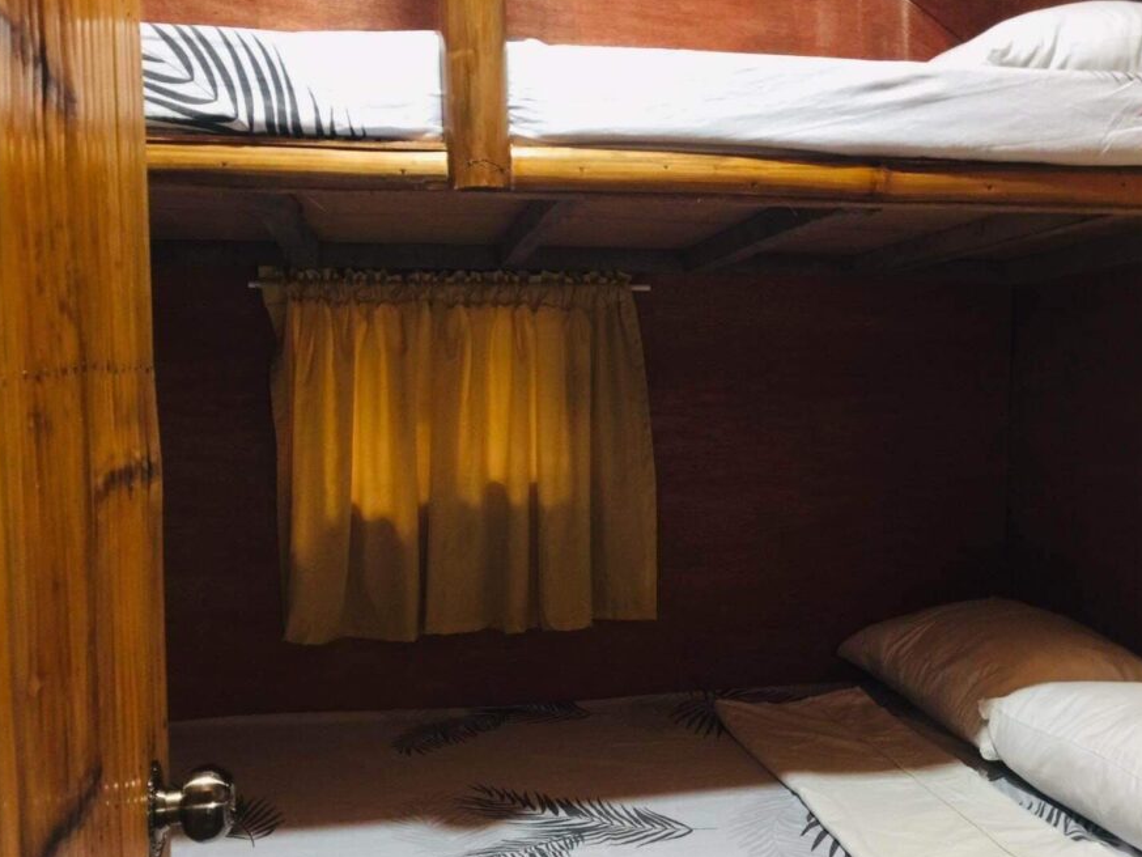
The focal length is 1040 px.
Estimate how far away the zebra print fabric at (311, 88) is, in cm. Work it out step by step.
Edge pixels: (142, 79), (443, 88)
True size ≈ 38.8 cm
Apparent size = √((443 - 142)² + (88 - 79)²) = 301 px
Depth = focal length · true size / apparent size = 1040 · 38.8 / 301 = 134.1 cm
